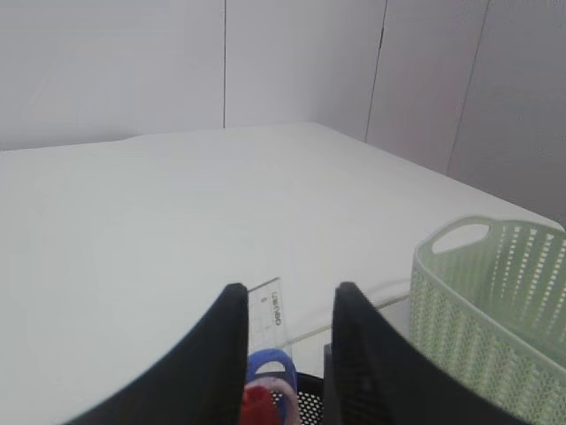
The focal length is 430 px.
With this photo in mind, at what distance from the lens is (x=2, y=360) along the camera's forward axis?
1.040 feet

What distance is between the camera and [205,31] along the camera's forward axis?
82.3cm

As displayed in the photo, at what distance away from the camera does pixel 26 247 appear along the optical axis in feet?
1.499

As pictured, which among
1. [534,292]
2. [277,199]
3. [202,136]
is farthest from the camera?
[202,136]

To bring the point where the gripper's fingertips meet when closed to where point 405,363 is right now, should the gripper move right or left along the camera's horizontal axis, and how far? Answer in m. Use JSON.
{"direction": "right", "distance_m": 0.020}

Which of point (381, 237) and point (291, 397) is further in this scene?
point (381, 237)

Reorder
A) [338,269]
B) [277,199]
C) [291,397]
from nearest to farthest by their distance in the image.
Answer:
[291,397] → [338,269] → [277,199]

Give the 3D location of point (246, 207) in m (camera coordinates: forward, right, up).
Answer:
(0.576, -0.049, -0.012)

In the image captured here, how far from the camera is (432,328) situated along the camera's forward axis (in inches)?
12.08

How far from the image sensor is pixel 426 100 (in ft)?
3.893

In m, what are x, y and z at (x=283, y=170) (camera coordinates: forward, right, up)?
(0.712, 0.000, 0.046)

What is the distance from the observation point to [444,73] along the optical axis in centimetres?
117.7

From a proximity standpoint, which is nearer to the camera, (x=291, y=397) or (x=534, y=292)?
(x=291, y=397)

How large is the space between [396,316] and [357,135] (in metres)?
0.774

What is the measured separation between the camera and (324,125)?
3.458 ft

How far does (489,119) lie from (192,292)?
3.550 ft

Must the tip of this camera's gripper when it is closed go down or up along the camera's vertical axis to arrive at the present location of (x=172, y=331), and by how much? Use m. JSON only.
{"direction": "down", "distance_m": 0.077}

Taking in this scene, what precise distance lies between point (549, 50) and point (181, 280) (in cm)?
106.3

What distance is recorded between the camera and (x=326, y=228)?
538 mm

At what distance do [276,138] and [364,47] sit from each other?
34.1 cm

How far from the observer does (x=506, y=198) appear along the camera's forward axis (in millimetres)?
1212

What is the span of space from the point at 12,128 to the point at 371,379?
31.94 inches

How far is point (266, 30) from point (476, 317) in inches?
29.78

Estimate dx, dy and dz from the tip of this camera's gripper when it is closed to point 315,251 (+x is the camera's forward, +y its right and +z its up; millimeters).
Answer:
(368, 34, -28)

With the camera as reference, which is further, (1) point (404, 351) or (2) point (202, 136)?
(2) point (202, 136)

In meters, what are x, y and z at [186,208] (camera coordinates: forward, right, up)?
(0.562, -0.125, -0.013)

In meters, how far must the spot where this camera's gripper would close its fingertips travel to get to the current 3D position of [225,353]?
0.038
